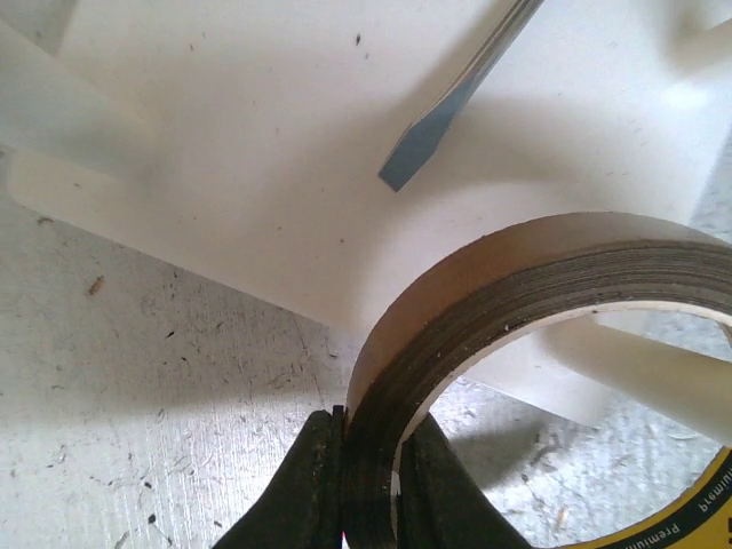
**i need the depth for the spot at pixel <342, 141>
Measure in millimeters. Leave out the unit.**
106

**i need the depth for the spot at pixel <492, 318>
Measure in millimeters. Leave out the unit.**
69

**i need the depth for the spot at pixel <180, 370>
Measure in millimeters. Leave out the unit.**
117

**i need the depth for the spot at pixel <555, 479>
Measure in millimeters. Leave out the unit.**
140

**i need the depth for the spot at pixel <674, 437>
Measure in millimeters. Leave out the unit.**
146

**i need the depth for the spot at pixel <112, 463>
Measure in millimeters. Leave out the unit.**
117

